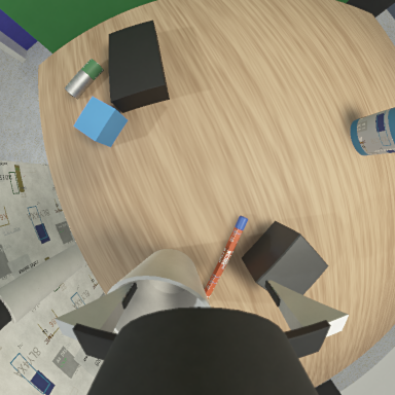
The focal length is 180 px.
Q1. 0.09 meters — is the bottle at (390,131) closer than that to the camera?
A1. no

Q2. What's the z-distance of the box at (136,68) from the camera? Tell me briefly.
A2. Maybe 0.148 meters.

Q3. Need the closer of the pencil at (226,255) and the cube at (284,259) to the camera. Answer in a sentence.
A3. It looks like the cube is nearer.

Q4. Find the distance between the battery at (83,78) and the camera. Tell me briefly.
A4. Somewhere near 0.160 meters.

Q5. how far the battery at (83,78) from the pencil at (226,255)
Tell me briefly.
A5. About 0.270 meters apart.

Q6. Looking at this photo, what's the depth of the block at (101,121)? Tell me briefly.
A6. Depth: 0.152 meters.

